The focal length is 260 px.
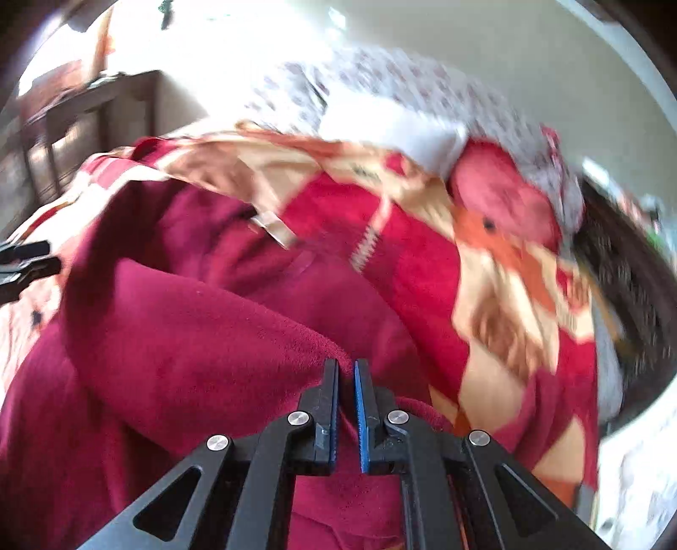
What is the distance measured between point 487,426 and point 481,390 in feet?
0.114

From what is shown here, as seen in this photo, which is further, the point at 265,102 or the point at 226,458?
the point at 265,102

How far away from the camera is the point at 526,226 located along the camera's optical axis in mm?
553

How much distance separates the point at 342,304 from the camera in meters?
0.189

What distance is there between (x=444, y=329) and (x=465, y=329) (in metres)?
0.069

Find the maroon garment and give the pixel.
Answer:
[203,339]

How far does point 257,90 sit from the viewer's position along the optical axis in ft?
2.145

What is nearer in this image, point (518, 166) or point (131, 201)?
point (131, 201)

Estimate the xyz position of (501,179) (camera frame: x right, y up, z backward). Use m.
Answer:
(0.470, 0.354, -0.598)

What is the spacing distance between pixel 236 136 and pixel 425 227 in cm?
34.3

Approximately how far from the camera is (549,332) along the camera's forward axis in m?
0.321

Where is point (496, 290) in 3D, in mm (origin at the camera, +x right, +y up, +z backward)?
(220, 14, -321)

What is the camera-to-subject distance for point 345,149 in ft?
1.396

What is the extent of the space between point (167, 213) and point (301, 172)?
22.2 centimetres

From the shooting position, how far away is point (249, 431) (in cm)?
11.6

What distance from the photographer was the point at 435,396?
0.634 feet

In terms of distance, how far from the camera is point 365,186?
1.253 feet

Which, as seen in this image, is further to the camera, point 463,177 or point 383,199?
point 463,177
